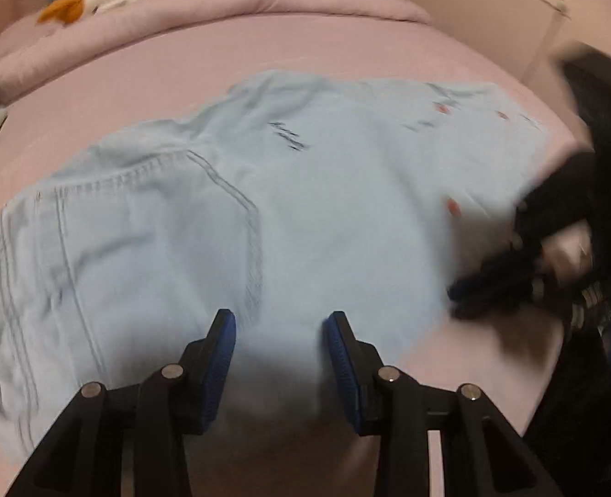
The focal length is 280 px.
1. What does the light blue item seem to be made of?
Denim-like fabric
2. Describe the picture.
A light blue garment with visible stitching lies on a pink-covered bed, with black gripper jaws in front of it and another blurry black gripper at the right.
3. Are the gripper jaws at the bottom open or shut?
Open
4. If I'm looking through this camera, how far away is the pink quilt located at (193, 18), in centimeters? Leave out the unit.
34
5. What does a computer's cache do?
It keeps frequently used data close at hand so it can be accessed faster.
